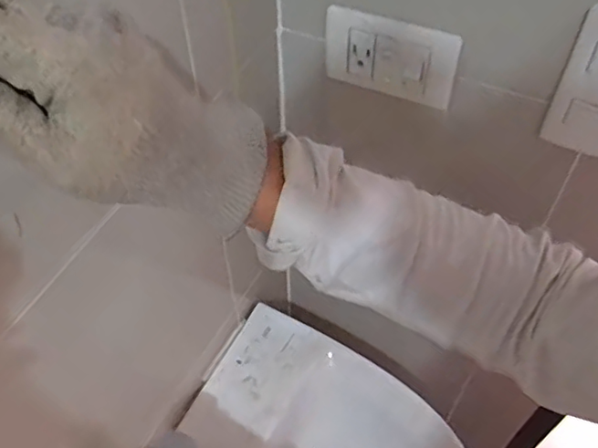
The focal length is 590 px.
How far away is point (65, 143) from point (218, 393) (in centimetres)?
49.5

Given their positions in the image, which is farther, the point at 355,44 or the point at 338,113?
the point at 338,113

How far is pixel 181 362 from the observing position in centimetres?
70.0

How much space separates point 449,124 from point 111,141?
1.123 ft

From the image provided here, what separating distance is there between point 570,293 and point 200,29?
302 mm

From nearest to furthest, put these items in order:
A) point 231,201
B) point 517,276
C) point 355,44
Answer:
1. point 231,201
2. point 517,276
3. point 355,44

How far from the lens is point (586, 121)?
0.460m

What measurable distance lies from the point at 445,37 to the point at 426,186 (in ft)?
0.517

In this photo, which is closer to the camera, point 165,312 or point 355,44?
point 355,44

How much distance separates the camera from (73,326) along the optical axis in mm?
640

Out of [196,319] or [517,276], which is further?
[196,319]

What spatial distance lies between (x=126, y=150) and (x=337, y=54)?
0.308m

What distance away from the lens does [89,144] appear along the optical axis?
0.849 feet

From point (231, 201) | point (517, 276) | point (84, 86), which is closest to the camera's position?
point (84, 86)

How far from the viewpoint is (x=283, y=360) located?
0.718 metres

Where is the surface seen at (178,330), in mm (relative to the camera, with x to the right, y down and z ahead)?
(-147, 130, 712)

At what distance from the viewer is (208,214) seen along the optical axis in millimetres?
299

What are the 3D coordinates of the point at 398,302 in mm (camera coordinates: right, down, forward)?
(60, 48, 358)

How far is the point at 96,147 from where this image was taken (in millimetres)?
262

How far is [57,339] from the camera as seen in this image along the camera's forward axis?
622 mm

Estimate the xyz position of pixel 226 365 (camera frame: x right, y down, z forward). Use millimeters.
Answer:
(-89, 174, 715)

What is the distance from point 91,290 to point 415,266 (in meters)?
0.448

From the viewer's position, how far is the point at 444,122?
0.530 m
